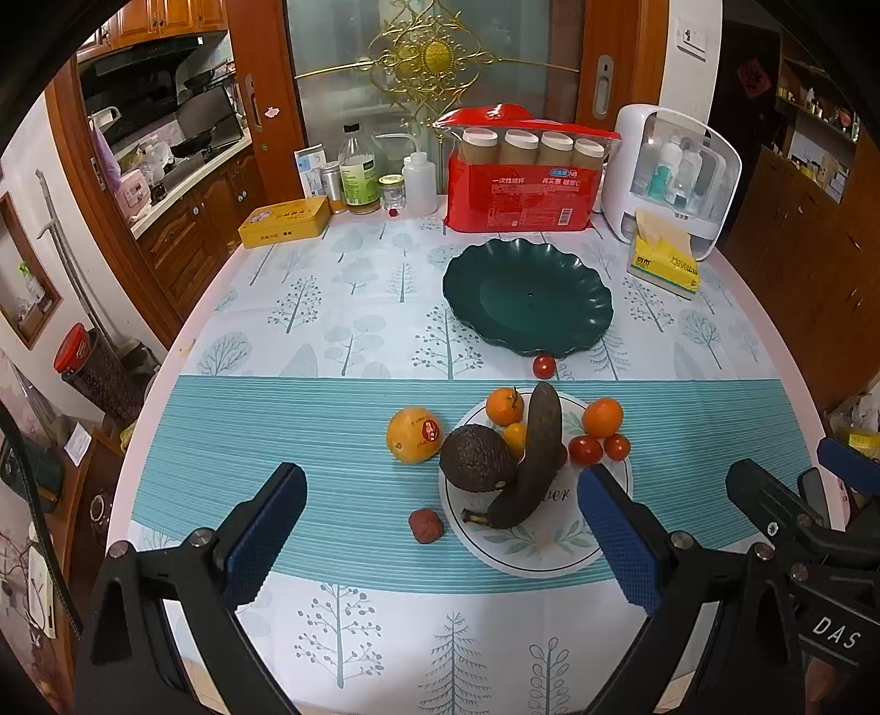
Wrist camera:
1. If every pixel's y were replaced by height minus y, which side would the yellow tissue pack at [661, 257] land on, right or left?
A: right B: left
A
2. If someone said the yellow tissue pack is to the right of the avocado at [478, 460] in this photo, would they be wrong?
A: no B: yes
A
3. At a constant speed, which of the yellow tissue pack or the avocado would the camera reach sooner if heading straight for it?
A: the yellow tissue pack B: the avocado
B
4. Cropping away the upper part of the picture bit by bit, which of the yellow tissue pack or the avocado is the last to remain?
A: the yellow tissue pack B: the avocado
B
5. If this scene were split into depth-ordered layers for compositing, would the layer for the yellow tissue pack sit above the layer for the avocado?
A: yes B: no
B
6. Because of the teal placemat at [224, 433], which side of the frame is the safe lane, right or left?
A: right B: left
A
